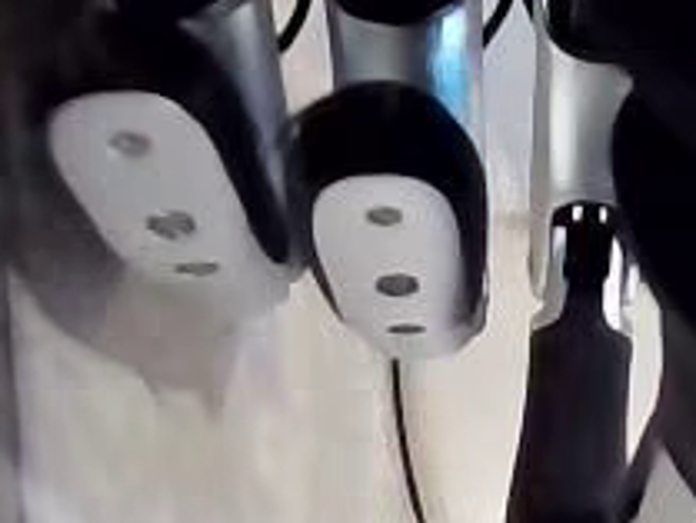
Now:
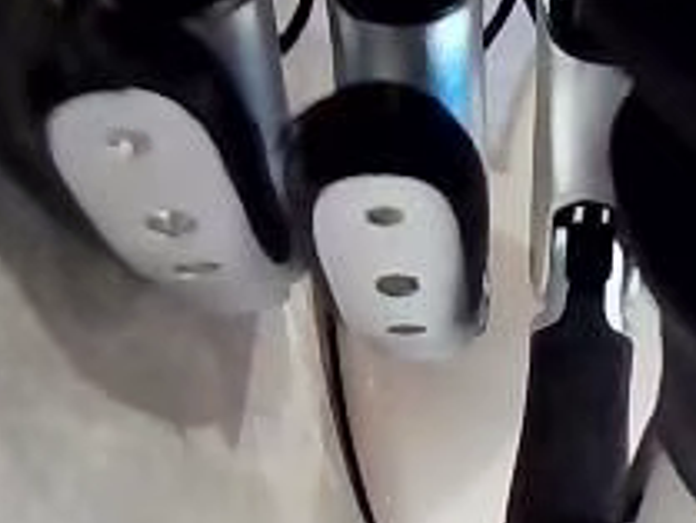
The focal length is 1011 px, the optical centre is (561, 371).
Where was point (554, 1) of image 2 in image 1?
on the gripper
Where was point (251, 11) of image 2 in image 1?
on the gripper
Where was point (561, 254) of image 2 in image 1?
on the gripper
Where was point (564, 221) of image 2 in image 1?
on the gripper
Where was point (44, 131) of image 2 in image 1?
on the gripper
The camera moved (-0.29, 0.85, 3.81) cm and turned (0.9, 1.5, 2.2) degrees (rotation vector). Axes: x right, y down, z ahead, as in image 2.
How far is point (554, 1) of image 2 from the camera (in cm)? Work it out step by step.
In image 1: it moves with the camera, so can't triangulate
Depth by eye: about 11.3 cm
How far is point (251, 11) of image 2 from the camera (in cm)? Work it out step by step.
In image 1: it moves with the camera, so can't triangulate
Depth by eye: about 9.4 cm
